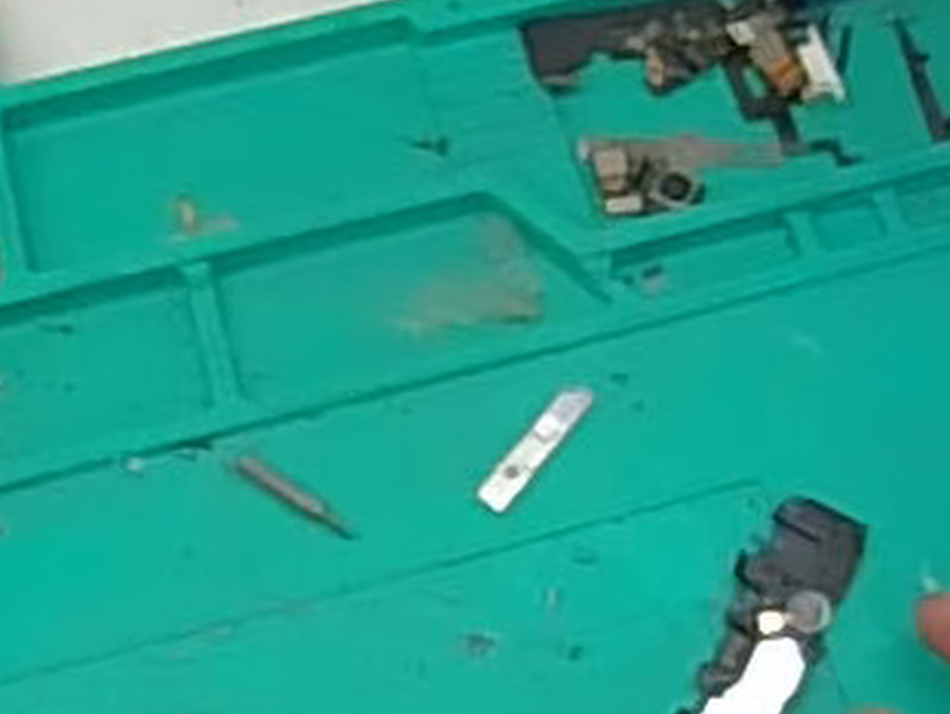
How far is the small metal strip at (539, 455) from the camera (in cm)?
36.9
